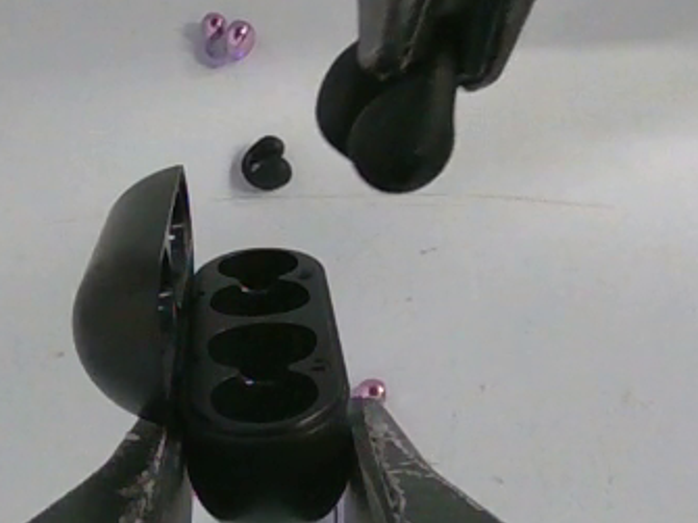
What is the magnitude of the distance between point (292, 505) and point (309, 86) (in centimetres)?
35.2

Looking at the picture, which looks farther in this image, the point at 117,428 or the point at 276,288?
the point at 117,428

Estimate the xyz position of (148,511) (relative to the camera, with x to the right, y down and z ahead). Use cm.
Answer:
(-2.2, 2.7, 9.5)

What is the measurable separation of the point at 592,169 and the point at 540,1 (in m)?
0.11

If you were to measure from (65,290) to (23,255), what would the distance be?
0.03m

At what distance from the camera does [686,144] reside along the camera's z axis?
460 mm

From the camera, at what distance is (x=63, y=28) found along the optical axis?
0.46m

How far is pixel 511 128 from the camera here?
1.488ft

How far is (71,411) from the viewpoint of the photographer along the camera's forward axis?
1.194 feet

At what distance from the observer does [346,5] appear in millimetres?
480

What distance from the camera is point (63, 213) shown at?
1.334 feet

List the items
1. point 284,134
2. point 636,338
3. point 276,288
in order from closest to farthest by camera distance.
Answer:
1. point 276,288
2. point 636,338
3. point 284,134

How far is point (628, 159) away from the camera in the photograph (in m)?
0.45

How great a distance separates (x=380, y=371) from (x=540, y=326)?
7.6 centimetres

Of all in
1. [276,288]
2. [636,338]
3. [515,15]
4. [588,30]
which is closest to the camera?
[515,15]

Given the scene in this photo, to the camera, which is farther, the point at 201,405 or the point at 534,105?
the point at 534,105

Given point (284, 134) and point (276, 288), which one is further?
point (284, 134)

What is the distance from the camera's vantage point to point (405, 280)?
16.06 inches

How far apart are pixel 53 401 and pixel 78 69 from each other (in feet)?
0.57

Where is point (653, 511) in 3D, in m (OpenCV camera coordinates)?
(0.124, 0.103, 0.370)

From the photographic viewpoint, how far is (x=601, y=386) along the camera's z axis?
394 mm

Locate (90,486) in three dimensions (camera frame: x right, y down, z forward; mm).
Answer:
(-31, 27, 104)

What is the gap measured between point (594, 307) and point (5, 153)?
0.929 ft
